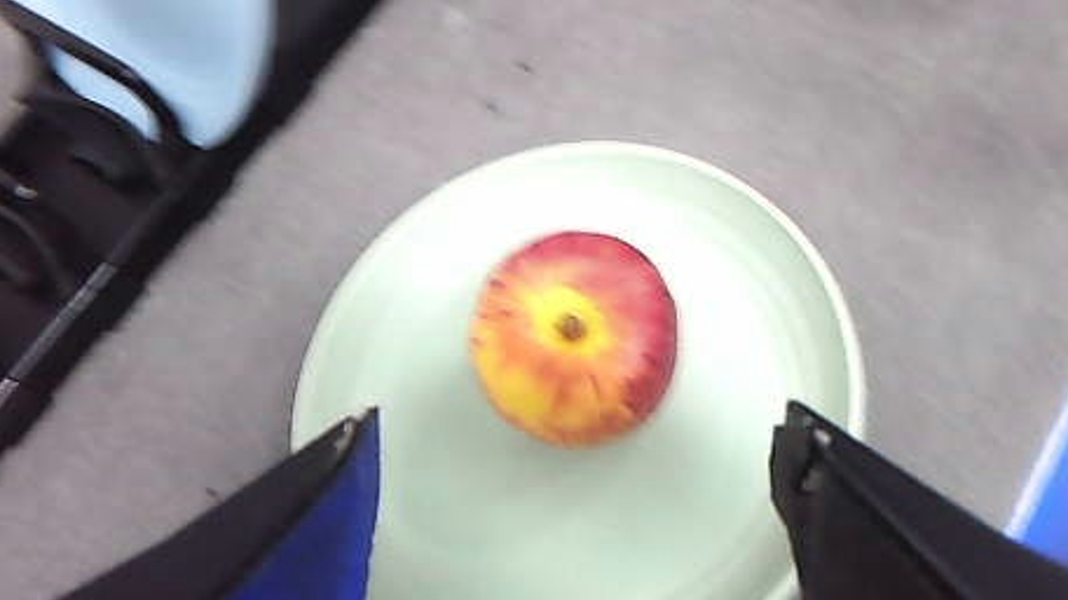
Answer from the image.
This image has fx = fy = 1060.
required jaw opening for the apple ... 0.065 m
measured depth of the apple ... 0.330 m
